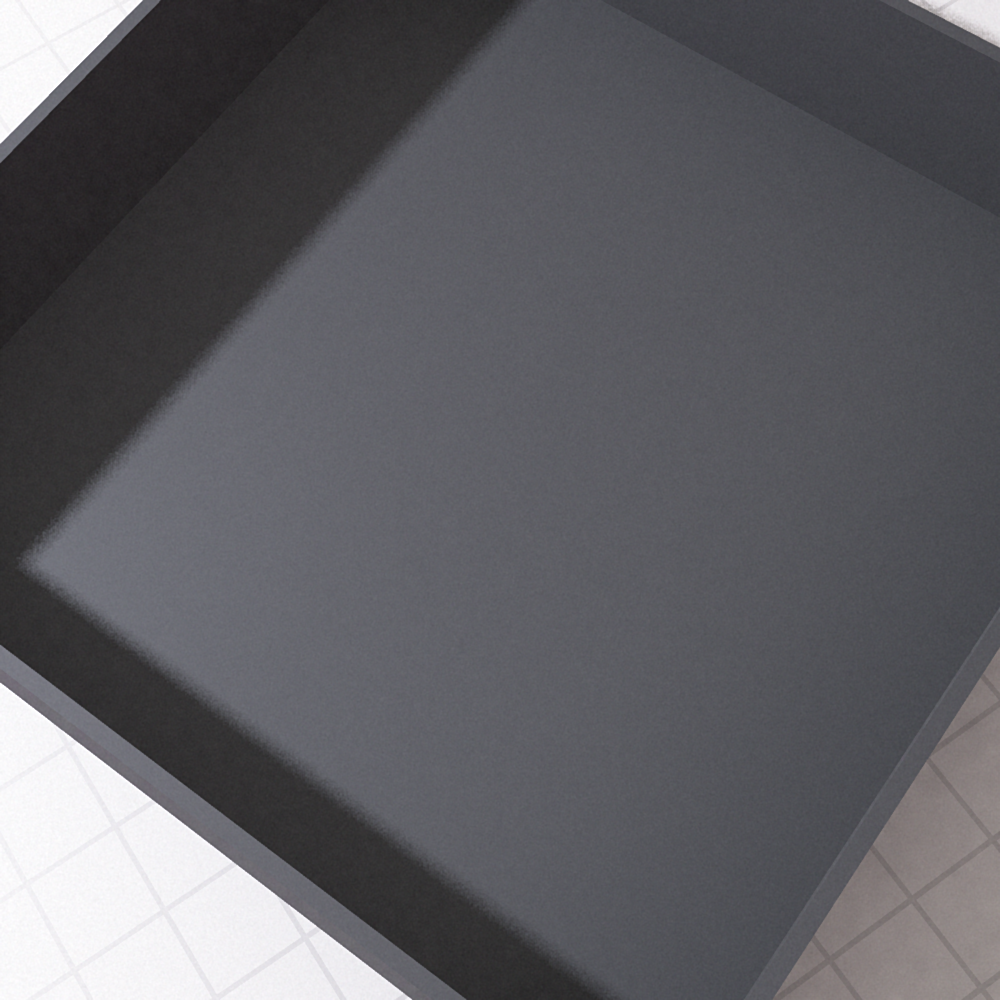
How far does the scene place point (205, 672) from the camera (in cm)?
33.4

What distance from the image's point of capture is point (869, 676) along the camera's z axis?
1.076ft

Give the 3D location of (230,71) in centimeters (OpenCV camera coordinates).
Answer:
(-6.2, -9.9, 38.2)

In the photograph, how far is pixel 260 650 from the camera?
33.6 cm

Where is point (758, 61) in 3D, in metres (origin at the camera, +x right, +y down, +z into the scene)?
(0.059, -0.100, 0.378)

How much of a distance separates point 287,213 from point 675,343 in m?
0.093

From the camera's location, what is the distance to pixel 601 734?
0.326m

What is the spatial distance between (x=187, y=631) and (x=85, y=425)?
5.4cm

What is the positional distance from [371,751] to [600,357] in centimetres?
9.9

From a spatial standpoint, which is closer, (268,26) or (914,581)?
(914,581)

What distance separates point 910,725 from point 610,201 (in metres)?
0.134

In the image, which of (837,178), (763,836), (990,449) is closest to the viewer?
(763,836)

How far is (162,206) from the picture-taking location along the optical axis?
37.9 cm

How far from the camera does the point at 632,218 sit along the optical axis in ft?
1.223

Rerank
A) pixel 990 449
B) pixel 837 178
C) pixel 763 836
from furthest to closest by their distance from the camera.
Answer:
pixel 837 178 > pixel 990 449 > pixel 763 836

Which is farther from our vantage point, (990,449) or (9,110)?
(9,110)

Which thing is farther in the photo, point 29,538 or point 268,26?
point 268,26

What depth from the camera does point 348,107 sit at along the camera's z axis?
38.8cm

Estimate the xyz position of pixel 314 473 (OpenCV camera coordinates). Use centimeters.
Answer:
(-3.9, -0.6, 35.1)

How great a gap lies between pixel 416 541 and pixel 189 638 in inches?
1.98

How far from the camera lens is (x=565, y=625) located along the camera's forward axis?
0.335 metres

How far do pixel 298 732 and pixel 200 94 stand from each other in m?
0.149

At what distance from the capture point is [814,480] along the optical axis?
13.59 inches
